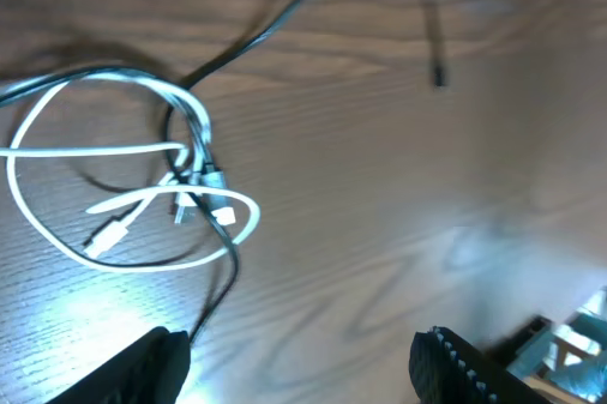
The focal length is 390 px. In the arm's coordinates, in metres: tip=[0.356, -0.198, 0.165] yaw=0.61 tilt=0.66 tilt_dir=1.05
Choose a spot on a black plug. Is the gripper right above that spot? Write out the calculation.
Black plug: at (214, 181)
Going straight down, the gripper lands at: (136, 221)
Error right in the picture ~ 0.047 m
Error up in the picture ~ 0.022 m
Picture right, in the arm's axes = (cos(yaw), sin(yaw)) = (cos(0.61), sin(0.61)) = (0.820, 0.573)
Picture up, in the arm's axes = (-sin(yaw), cos(yaw)) = (-0.573, 0.820)
Move = error right * picture right + error up * picture up = 0.047 * (0.820, 0.573) + 0.022 * (-0.573, 0.820) = (0.026, 0.045) m
New position = tip + move = (0.356, -0.198) + (0.026, 0.045) = (0.382, -0.153) m
Distance to move = sqrt(0.026**2 + 0.045**2) = 0.052 m
Lined up (within 0.02 m)? 0.052 >= 0.02, so no
